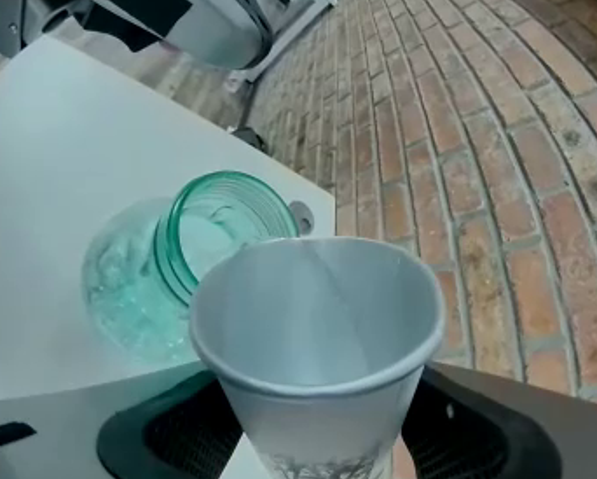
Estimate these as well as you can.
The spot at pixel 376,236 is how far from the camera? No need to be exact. 44 centimetres
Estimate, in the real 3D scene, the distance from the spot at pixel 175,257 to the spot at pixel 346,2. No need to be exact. 148 centimetres
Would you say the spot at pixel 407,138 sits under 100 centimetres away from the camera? Yes
